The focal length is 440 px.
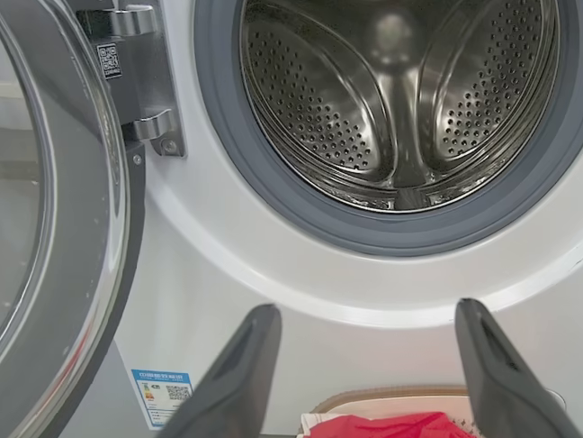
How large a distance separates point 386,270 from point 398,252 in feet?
0.07

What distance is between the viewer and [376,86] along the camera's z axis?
0.63 meters

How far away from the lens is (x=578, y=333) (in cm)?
39.7

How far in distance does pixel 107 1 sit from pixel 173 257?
0.682ft

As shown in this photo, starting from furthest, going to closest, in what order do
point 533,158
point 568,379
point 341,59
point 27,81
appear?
point 341,59
point 568,379
point 533,158
point 27,81

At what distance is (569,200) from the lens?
13.77 inches

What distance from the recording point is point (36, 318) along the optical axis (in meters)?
0.27

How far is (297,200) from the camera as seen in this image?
0.39m

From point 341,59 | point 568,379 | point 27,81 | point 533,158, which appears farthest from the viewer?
point 341,59

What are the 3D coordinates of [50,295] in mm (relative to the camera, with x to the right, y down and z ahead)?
(-132, 43, 272)

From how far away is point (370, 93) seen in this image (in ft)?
2.08

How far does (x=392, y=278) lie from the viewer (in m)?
0.42

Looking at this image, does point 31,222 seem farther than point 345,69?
No

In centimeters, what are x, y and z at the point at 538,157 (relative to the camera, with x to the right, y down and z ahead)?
(20.7, -5.3, 34.2)

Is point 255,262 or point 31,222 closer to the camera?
point 31,222

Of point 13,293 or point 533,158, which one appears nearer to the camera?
point 13,293

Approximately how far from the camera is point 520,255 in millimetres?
383

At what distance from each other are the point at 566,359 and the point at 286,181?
0.34m

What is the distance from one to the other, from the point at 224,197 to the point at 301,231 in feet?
0.24

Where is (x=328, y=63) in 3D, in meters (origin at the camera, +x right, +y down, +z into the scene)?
(0.052, -0.212, 0.613)

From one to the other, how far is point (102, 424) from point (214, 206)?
14.49 inches

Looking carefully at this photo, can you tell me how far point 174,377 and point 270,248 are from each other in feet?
0.65

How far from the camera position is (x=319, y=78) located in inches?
24.29
